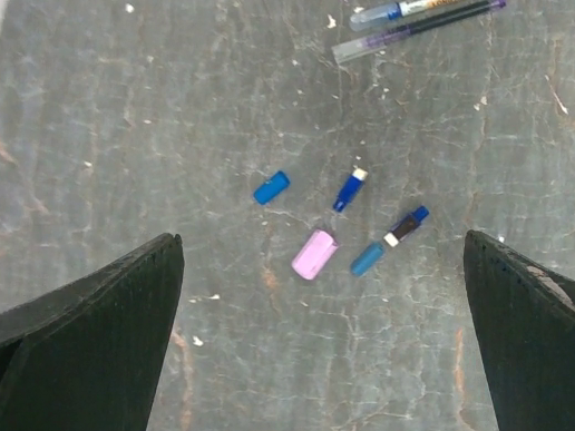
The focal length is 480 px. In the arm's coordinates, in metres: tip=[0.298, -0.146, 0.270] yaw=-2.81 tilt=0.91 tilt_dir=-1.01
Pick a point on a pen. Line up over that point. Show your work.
Pen: at (348, 51)
Going straight down, the gripper lands at: (415, 202)
Gap right in the image ≈ -0.052 m
Gap up in the image ≈ 0.126 m
Image right, in the arm's axes = (cos(yaw), sin(yaw)) = (cos(-2.81), sin(-2.81)) = (-0.946, -0.326)
Image up, in the arm's axes = (-sin(yaw), cos(yaw)) = (0.326, -0.946)
Move = gap right · image right + gap up · image up = -0.052 · (-0.946, -0.326) + 0.126 · (0.326, -0.946) = (0.090, -0.102) m
New position = tip + move = (0.298, -0.146) + (0.090, -0.102) = (0.388, -0.248) m
Length of the move = √(0.090² + (-0.102)²) = 0.136 m
Lined up before moving (within 0.02 m)? 0.136 ≥ 0.02, so no
